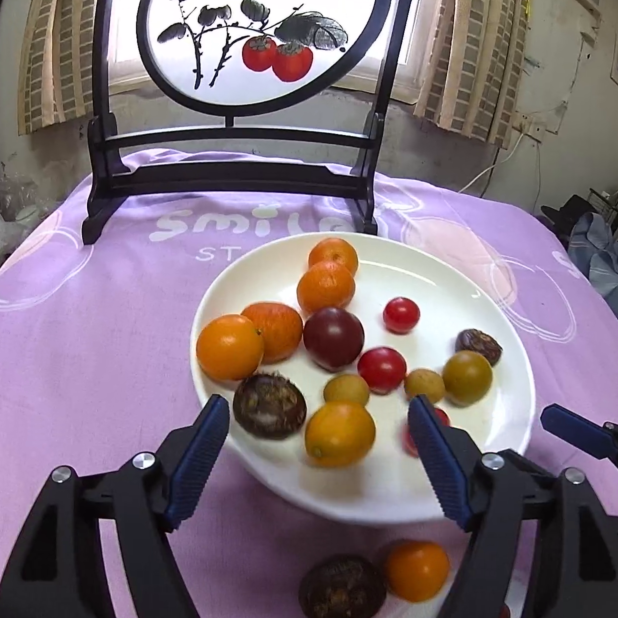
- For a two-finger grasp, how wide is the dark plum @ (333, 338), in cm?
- about 4.0 centimeters
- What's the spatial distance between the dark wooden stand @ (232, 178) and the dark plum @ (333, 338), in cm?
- about 26.5 centimeters
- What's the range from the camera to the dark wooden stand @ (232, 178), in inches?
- about 13.4 inches
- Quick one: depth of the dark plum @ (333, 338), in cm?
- about 19.2 centimeters
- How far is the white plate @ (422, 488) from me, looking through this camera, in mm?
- about 157 millimeters
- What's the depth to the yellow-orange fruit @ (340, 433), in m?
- about 0.145 meters
